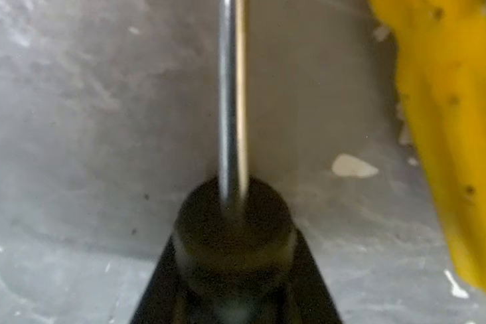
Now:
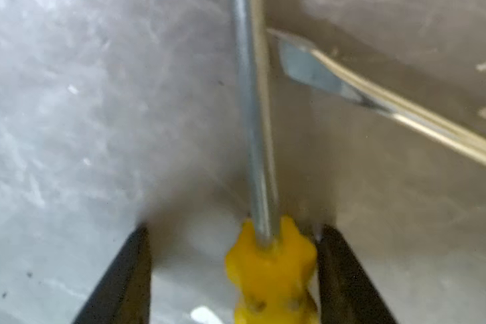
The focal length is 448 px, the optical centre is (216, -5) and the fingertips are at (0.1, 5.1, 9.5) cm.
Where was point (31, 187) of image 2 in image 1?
[95, 90]
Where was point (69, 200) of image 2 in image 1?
[140, 88]
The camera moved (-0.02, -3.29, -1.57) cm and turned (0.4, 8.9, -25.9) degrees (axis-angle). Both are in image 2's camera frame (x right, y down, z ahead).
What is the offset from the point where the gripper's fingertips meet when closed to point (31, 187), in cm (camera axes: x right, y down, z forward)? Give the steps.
In image 1: (95, 90)
Lens distortion: small
Corrected for the turn = (95, 90) rotated by (-0.4, -8.9, 25.9) degrees = (-14, 17)
Disparity in y = 17 - 187 = -170 px
Pixels from centre = 17 - (-5) = 22 px
Depth = (focal length × move down - pixels from centre × move ahead) / disparity = (448 × (-3.29) - 22 × (-1.57)) / (-170) = (-1473.92 - (-34.54)) / (-170) = -1439.38 / (-170) = 8.5 cm
Right of the camera ≈ -3.5 cm
Down from the camera ≈ 3.4 cm
Offset = (right, down, depth) - fingertips = (-3.5, 3.4, 8.5) - (0.1, 5.1, 9.5) = (-3.6, -1.7, -1.0) cm
Between the fingers? no
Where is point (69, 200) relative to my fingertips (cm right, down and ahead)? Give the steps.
In image 1: (140, 88)
Lens distortion: small
Corrected for the turn = (140, 88) rotated by (-0.4, -8.9, 25.9) degrees = (32, 35)
Disparity in y = 35 - 200 = -165 px
Pixels from centre = 35 - (-5) = 40 px
Depth = (focal length × move down - pixels from centre × move ahead) / disparity = (448 × (-3.29) - 40 × (-1.57)) / (-165) = (-1473.92 - (-62.8)) / (-165) = -1411.12 / (-165) = 8.6 cm
Right of the camera ≈ -2.8 cm
Down from the camera ≈ 3.7 cm
Offset = (right, down, depth) - fingertips = (-2.8, 3.7, 8.6) - (0.1, 5.1, 9.5) = (-2.9, -1.4, -0.9) cm
Between the fingers? maybe
